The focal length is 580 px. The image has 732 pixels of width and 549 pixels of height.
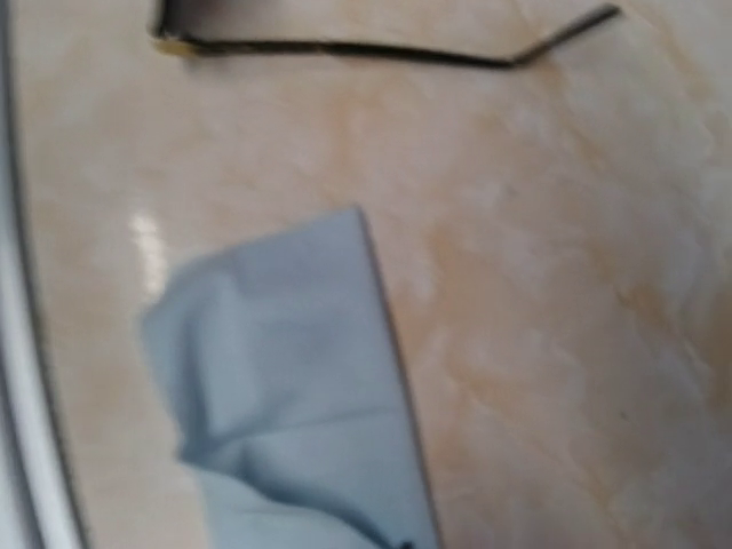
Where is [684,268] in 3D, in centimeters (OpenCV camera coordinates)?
(10.1, -0.2, 16.7)

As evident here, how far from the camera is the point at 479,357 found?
0.164m

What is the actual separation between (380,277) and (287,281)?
0.091 ft

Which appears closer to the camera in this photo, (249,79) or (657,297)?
(657,297)

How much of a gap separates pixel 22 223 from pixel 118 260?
4.1 cm

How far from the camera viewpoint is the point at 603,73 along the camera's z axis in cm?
18.7

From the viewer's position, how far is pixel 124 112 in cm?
19.2

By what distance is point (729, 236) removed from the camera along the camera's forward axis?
16.9 cm

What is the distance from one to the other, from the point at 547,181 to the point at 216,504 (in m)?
0.139

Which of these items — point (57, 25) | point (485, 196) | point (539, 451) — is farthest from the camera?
point (57, 25)

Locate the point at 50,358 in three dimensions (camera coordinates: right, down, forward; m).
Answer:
(-0.098, 0.026, 0.171)

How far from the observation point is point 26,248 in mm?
181

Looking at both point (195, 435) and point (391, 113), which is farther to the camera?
point (391, 113)

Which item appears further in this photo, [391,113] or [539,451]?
[391,113]

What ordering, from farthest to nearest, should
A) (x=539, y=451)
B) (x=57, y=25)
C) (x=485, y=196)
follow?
(x=57, y=25)
(x=485, y=196)
(x=539, y=451)

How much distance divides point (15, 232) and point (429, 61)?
0.153 metres

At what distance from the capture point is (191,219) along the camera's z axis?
0.180m

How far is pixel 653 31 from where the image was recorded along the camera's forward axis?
190 mm

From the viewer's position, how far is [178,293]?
174 mm

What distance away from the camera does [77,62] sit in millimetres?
200

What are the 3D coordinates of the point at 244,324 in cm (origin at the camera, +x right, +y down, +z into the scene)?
(-3.4, 1.5, 17.0)

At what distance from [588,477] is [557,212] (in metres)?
0.079
